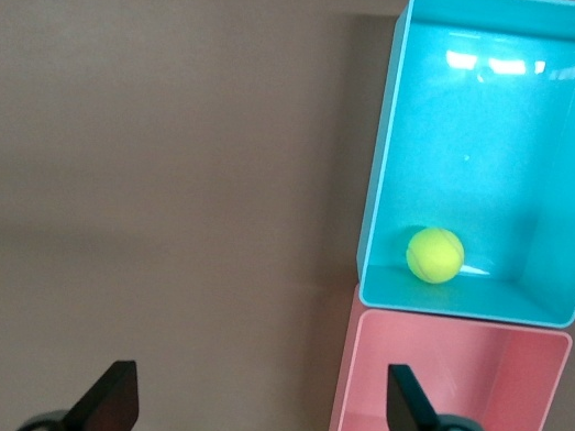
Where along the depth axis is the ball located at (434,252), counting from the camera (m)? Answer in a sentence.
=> From where the picture was taken, the ball located at (434,252) is about 0.491 meters away.
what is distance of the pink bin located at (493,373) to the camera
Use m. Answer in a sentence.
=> The depth of the pink bin located at (493,373) is 0.594 meters.
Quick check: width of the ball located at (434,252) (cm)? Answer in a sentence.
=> To fit around the ball located at (434,252), the fingers should spread 6.5 centimeters.
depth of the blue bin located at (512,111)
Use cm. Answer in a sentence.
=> Seen from the camera, the blue bin located at (512,111) lies at a depth of 50.2 centimeters.
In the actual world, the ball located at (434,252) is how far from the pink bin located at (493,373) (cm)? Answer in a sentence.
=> The direct distance between the ball located at (434,252) and the pink bin located at (493,373) works out to 23.7 centimeters.
